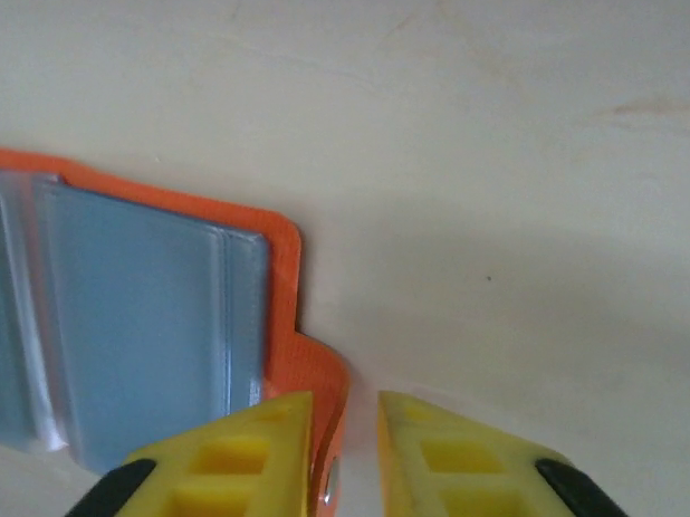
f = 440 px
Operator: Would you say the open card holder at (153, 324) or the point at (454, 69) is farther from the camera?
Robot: The open card holder at (153, 324) lies farther out.
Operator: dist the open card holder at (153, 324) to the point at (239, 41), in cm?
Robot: Looks like 7.0 cm.
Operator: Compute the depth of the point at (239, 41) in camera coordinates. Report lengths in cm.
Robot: 9.1 cm from the camera.
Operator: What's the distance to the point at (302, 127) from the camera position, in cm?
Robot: The point at (302, 127) sits about 9.3 cm away.
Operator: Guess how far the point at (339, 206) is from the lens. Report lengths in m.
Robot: 0.096 m.
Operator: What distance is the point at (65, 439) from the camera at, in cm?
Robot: About 14.2 cm from the camera.
